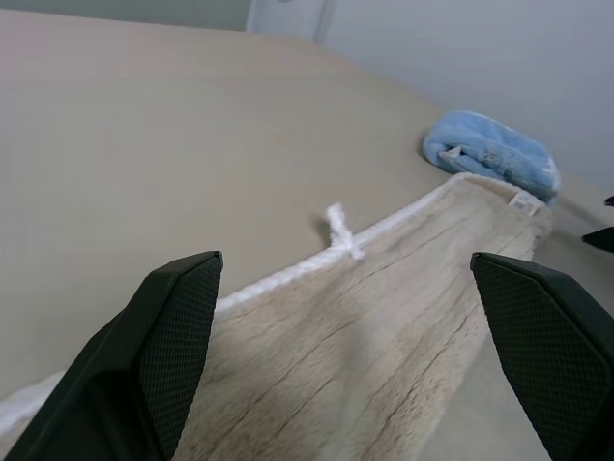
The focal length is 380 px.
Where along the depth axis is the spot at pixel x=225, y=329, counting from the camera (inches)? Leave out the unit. 6.4
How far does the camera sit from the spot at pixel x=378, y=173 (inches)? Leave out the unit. 14.4
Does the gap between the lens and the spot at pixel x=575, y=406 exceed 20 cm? No
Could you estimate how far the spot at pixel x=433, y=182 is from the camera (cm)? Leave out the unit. 38.5
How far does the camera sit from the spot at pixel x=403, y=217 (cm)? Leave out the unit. 29.3
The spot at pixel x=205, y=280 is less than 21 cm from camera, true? Yes
